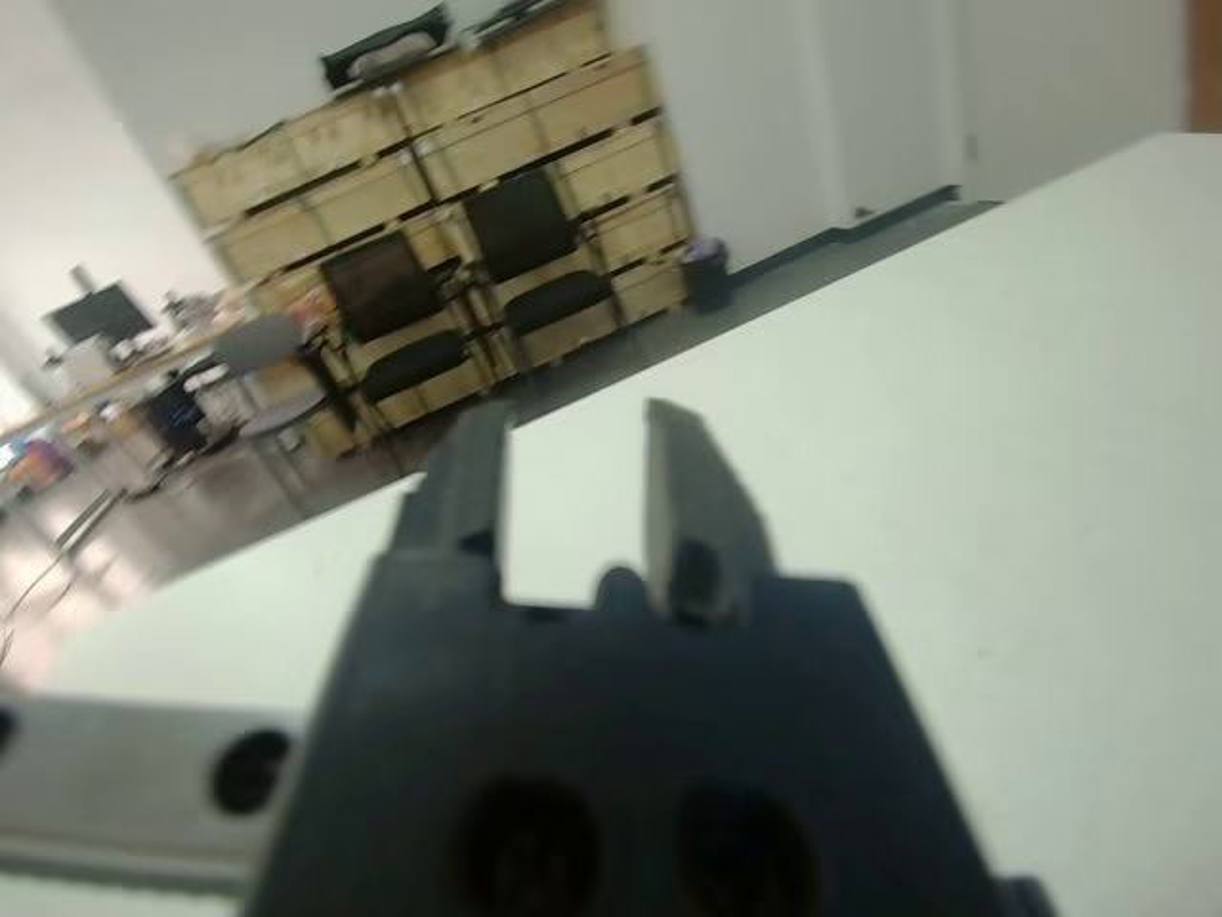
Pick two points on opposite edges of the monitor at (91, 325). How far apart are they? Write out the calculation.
Actual size: about 41.4 cm
Opposite edges: (65, 339), (135, 304)
Apparent size = sqrt((135 - 65)^2 + (339 - 304)^2) = 78 px
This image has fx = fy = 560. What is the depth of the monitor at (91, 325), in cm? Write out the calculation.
Distance = focal length * actual size / apparent size = 560 * 41.4 / 78 = 297.2 cm
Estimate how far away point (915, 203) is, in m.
2.727
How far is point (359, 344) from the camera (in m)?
2.389
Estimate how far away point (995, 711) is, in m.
0.224
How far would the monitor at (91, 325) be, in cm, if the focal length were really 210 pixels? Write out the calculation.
Distance = focal length * actual size / apparent size = 210 * 41.4 / 78 = 111.5 cm
